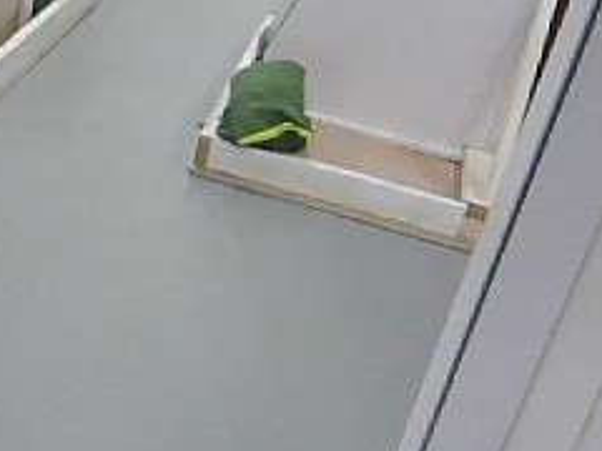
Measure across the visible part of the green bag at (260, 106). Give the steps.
Physical span ~ 17.8 cm
Opposite edges: (227, 106), (304, 106)
Span in the image = 304 - 227 = 77 px
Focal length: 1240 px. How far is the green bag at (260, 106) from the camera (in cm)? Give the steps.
Distance from the camera = focal length * physical span / span in the image = 1240 * 17.8 / 77 = 286.6 cm
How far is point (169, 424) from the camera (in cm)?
191.5
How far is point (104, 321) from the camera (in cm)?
213.4
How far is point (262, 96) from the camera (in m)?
2.801
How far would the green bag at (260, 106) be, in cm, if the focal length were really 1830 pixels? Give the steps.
Distance from the camera = focal length * physical span / span in the image = 1830 * 17.8 / 77 = 423.0 cm
